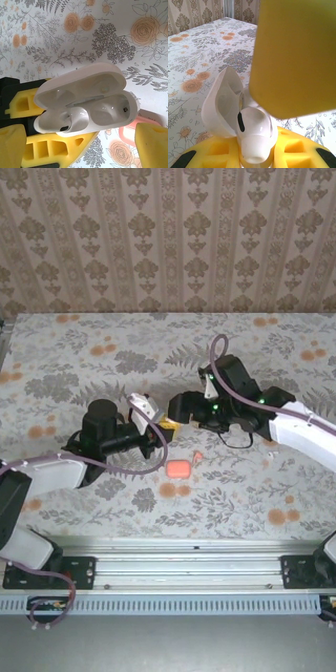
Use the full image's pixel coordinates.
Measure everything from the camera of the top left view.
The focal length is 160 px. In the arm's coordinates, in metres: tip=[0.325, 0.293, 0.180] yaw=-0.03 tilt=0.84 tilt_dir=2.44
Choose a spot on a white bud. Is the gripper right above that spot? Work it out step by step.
White bud: pixel (64, 123)
Spot straight below the gripper: (90, 126)
Offset right in the picture ≈ -0.016 m
Offset up in the picture ≈ 0.002 m
Picture right, in the arm's axes = (cos(yaw), sin(yaw)) = (cos(-0.03), sin(-0.03)) = (1.000, -0.030)
Picture up, in the arm's axes = (-sin(yaw), cos(yaw)) = (0.030, 1.000)
Move = offset right × picture right + offset up × picture up = -0.016 × (1.000, -0.030) + 0.002 × (0.030, 1.000) = (-0.016, 0.002) m
New position = tip + move = (0.325, 0.293) + (-0.016, 0.002) = (0.309, 0.295) m
Length of the move = √((-0.016)² + 0.002²) = 0.016 m
Lined up (within 0.02 m)? 0.016 < 0.02, so yes
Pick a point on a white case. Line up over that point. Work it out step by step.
White case: pixel (85, 94)
Spot straight below the gripper: (90, 126)
Offset right in the picture ≈ 0.001 m
Offset up in the picture ≈ 0.021 m
Picture right, in the arm's axes = (cos(yaw), sin(yaw)) = (cos(-0.03), sin(-0.03)) = (1.000, -0.030)
Picture up, in the arm's axes = (-sin(yaw), cos(yaw)) = (0.030, 1.000)
Move = offset right × picture right + offset up × picture up = 0.001 × (1.000, -0.030) + 0.021 × (0.030, 1.000) = (0.002, 0.021) m
New position = tip + move = (0.325, 0.293) + (0.002, 0.021) = (0.327, 0.314) m
Length of the move = √(0.002² + 0.021²) = 0.021 m
Lined up to begin with (within 0.02 m)? 0.021 ≥ 0.02, so no
